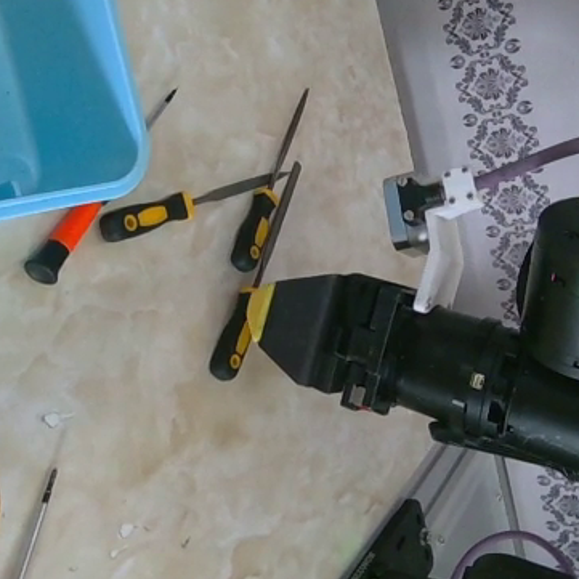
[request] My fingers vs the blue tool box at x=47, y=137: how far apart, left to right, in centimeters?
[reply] 12 centimetres left.
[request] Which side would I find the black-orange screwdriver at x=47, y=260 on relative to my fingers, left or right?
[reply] Left.
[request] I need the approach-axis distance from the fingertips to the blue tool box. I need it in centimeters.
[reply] 21 centimetres.
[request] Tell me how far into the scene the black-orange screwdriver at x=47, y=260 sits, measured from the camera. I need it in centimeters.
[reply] 28 centimetres.
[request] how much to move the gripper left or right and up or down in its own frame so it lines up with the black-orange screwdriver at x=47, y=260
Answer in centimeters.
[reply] 11 centimetres left and 6 centimetres down.
